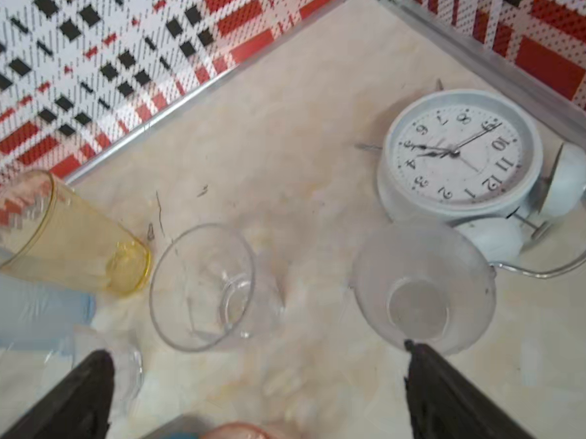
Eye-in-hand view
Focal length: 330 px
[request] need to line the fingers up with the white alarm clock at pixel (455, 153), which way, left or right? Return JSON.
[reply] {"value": "right"}
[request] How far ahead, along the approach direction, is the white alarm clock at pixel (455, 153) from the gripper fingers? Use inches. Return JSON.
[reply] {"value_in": 6.9}
